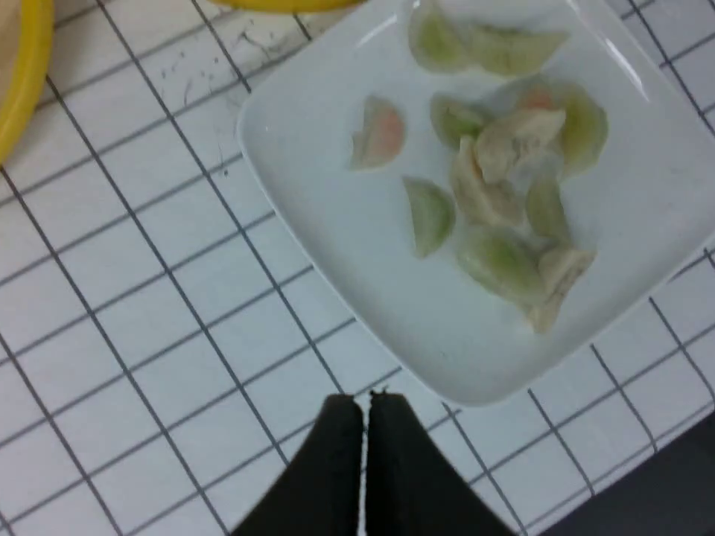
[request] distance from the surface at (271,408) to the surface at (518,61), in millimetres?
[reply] Roughly 243 mm.
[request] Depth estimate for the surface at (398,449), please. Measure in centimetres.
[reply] It's about 9.3 cm away.
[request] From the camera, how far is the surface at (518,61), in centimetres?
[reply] It's about 39.0 cm away.
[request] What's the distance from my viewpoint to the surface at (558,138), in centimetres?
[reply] That's 39.6 cm.
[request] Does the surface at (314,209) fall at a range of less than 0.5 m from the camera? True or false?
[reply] true
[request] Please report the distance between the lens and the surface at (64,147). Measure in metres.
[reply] It's about 0.381 m away.
